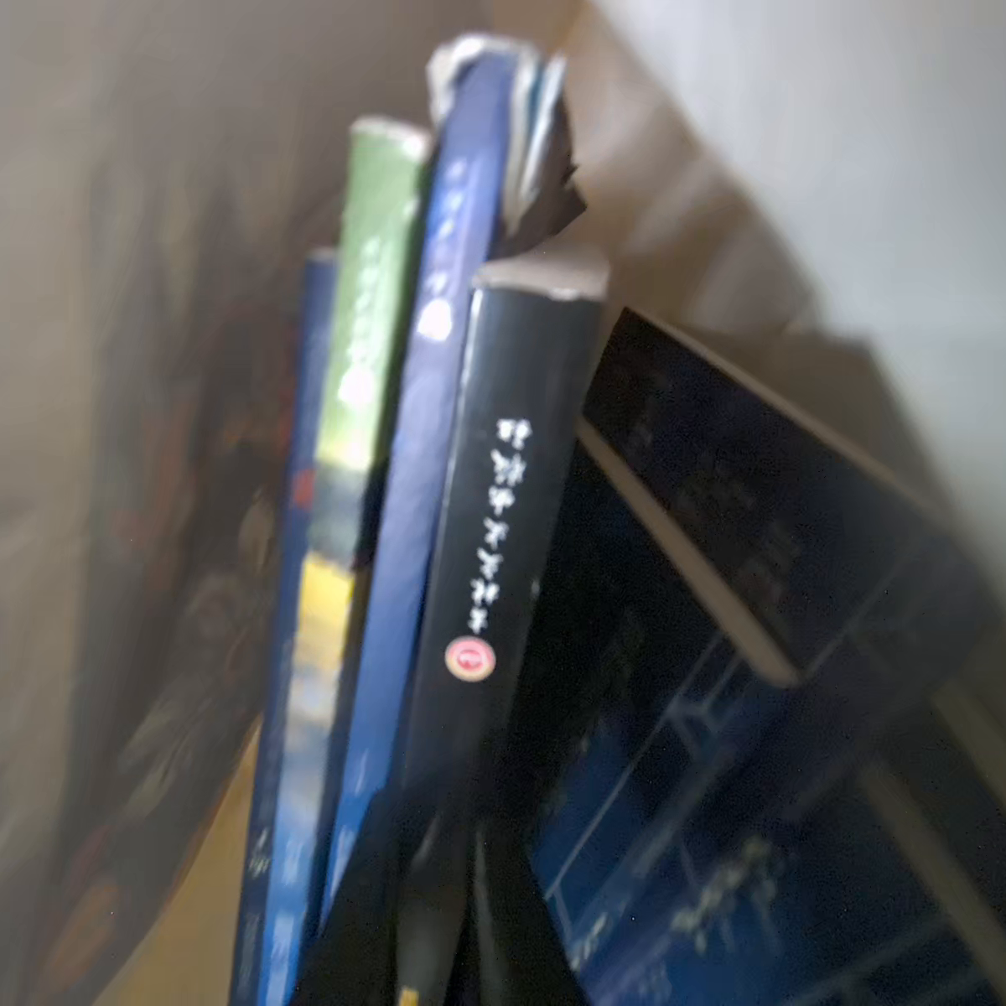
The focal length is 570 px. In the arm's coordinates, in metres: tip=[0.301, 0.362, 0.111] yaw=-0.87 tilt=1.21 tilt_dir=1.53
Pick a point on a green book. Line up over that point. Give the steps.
Green book: pixel (381, 235)
Going straight down, the gripper lands at: (604, 792)
Error right in the picture ≈ 0.037 m, ignoring height (the point only appears left of the landing spot because of the viewpoint)
Error up in the picture ≈ 0.071 m
Picture right, in the arm's axes = (cos(yaw), sin(yaw)) = (cos(-0.87), sin(-0.87)) = (0.645, -0.764)
Picture up, in the arm's axes = (-sin(yaw), cos(yaw)) = (0.764, 0.645)
Move = error right × picture right + error up × picture up = 0.037 × (0.645, -0.764) + 0.071 × (0.764, 0.645) = (0.078, 0.018) m
Goal = tip + move = (0.301, 0.362) + (0.078, 0.018) = (0.379, 0.380) m
Distance to move = √(0.078² + 0.018²) = 0.080 m
Lined up to begin with (within 0.02 m)? 0.080 ≥ 0.02, so no
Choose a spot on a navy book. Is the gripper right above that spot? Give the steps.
Navy book: pixel (464, 207)
Going straight down, the gripper lands at: (604, 792)
Error right in the picture ≈ 0.044 m, ignoring height (the point only appears left of the landing spot because of the viewpoint)
Error up in the picture ≈ 0.072 m
Picture right, in the arm's axes = (cos(yaw), sin(yaw)) = (cos(-0.87), sin(-0.87)) = (0.645, -0.764)
Picture up, in the arm's axes = (-sin(yaw), cos(yaw)) = (0.764, 0.645)
Move = error right × picture right + error up × picture up = 0.044 × (0.645, -0.764) + 0.072 × (0.764, 0.645) = (0.083, 0.013) m
Goal = tip + move = (0.301, 0.362) + (0.083, 0.013) = (0.384, 0.375) m
Distance to move = √(0.083² + 0.013²) = 0.084 m
Lined up (within 0.02 m)? 0.084 ≥ 0.02, so no
